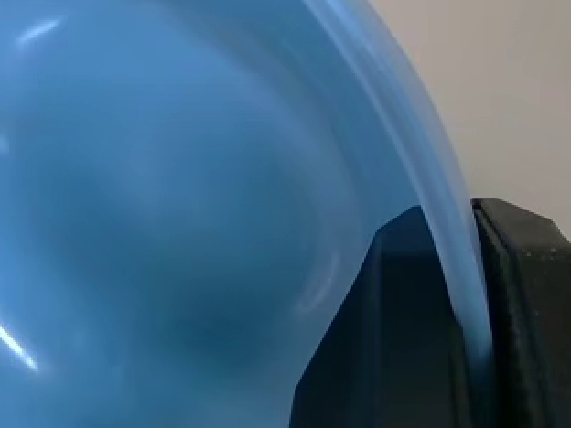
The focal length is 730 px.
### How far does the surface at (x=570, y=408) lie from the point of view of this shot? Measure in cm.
Somewhere near 6.0 cm.

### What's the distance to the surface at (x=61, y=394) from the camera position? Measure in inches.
The depth is 5.9 in.

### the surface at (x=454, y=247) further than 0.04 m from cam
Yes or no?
yes

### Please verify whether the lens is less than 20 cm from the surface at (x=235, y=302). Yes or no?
yes

